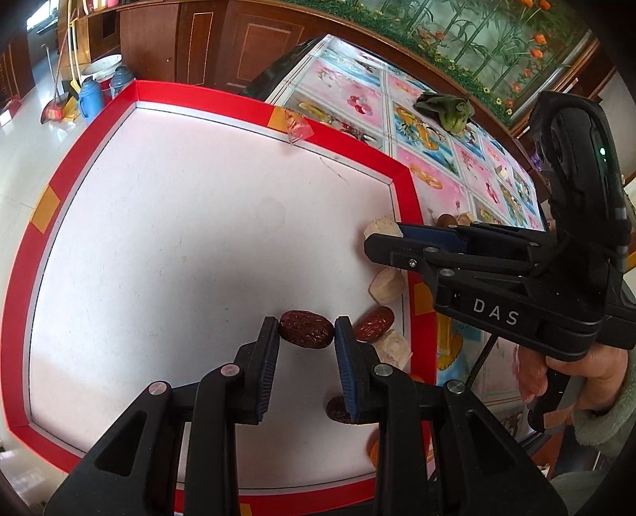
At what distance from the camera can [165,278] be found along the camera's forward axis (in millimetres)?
117

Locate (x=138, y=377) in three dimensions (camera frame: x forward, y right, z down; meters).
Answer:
(0.093, -0.086, 0.060)

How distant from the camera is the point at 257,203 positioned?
157 mm

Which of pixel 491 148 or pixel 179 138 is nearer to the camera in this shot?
pixel 179 138

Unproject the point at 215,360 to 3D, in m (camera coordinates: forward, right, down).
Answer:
(0.113, -0.047, 0.052)

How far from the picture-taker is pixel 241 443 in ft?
0.33

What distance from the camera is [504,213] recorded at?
0.33 m

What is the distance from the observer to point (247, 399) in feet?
0.22

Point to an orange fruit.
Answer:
(373, 449)

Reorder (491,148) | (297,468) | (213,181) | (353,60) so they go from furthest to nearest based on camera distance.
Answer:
(491,148) > (353,60) > (213,181) > (297,468)

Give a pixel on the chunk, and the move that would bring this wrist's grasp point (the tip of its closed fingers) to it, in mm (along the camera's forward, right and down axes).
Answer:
(382, 227), offset (27, 52, -57)

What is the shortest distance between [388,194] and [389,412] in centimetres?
20.1

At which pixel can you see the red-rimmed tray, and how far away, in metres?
(342, 156), 0.203 metres

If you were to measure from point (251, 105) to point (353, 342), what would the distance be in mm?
178

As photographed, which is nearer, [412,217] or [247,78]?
[412,217]

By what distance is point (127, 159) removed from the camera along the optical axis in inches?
5.01

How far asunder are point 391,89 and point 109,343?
535mm

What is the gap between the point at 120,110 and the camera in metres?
0.12

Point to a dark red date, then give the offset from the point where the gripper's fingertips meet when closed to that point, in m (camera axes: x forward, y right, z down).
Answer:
(305, 328), offset (-0.017, 0.000, -0.002)

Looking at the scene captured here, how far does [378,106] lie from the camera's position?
30.4 cm

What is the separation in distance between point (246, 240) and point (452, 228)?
13.6 cm
